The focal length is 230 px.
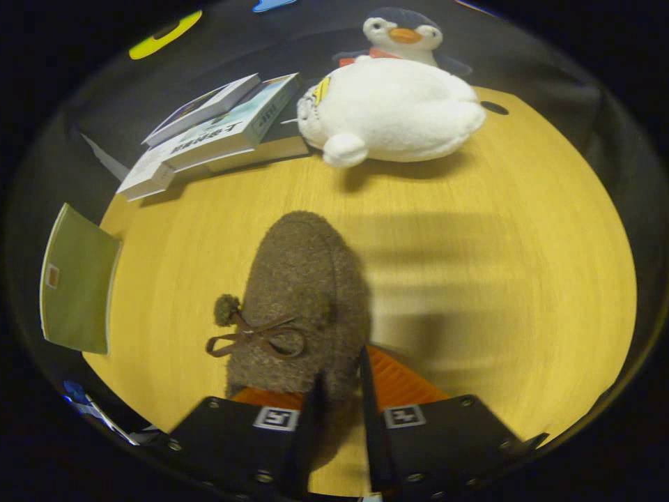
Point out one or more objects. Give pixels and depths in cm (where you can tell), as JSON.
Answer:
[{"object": "green flat panel", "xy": [76, 279]}, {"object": "wooden table", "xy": [517, 244], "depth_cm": 15.6}, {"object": "plush penguin", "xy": [388, 107], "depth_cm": 14.3}]

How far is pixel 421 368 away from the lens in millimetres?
134

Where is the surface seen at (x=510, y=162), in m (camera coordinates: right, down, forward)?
(0.216, -0.131, 0.200)

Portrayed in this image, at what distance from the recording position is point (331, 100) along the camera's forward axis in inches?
6.37

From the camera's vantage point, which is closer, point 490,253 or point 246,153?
point 490,253

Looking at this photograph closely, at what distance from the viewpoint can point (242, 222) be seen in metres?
0.24

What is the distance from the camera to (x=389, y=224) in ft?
0.65

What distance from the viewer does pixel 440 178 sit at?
8.24 inches

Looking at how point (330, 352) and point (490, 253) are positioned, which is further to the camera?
point (490, 253)

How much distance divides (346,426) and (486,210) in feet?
0.81

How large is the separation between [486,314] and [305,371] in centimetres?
13.7

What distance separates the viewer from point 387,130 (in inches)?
6.16

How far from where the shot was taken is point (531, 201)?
17.1cm

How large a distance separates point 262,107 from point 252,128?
0.05 m

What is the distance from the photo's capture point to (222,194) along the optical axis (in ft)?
0.93

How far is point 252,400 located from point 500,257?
0.21m

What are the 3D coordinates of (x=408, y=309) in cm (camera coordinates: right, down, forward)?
(5.5, 5.0, 15.8)

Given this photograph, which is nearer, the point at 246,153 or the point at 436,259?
the point at 436,259
